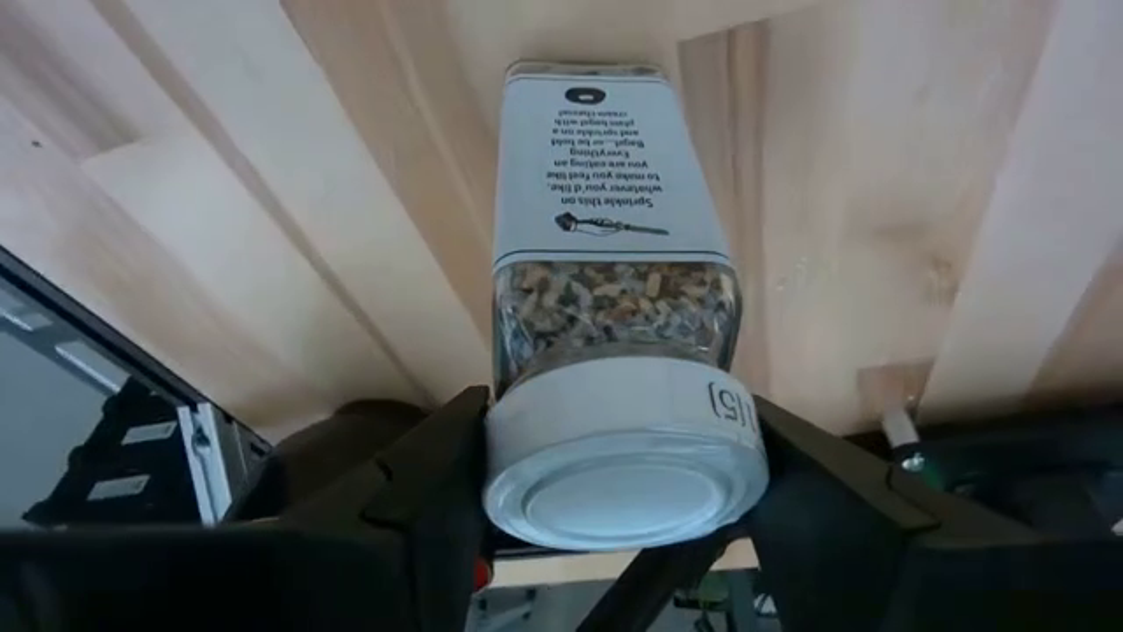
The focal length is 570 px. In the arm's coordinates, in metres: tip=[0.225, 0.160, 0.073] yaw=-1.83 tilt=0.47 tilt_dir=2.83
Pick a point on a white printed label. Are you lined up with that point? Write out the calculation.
White printed label: pixel (607, 190)
Spot straight below the gripper: (617, 416)
Offset right in the image ~ -0.003 m
Offset up in the image ~ 0.032 m
Image right, in the arm's axes = (cos(yaw), sin(yaw)) = (cos(-1.83), sin(-1.83)) = (-0.256, -0.967)
Image up, in the arm's axes = (-sin(yaw), cos(yaw)) = (0.967, -0.256)
Move = offset right * image right + offset up * image up = -0.003 * (-0.256, -0.967) + 0.032 * (0.967, -0.256) = (0.032, -0.005) m
Goal = tip + move = (0.225, 0.160) + (0.032, -0.005) = (0.257, 0.155) m
Length of the move = sqrt(0.032**2 + (-0.005)**2) = 0.032 m
Lined up (within 0.02 m)? 0.032 >= 0.02, so no
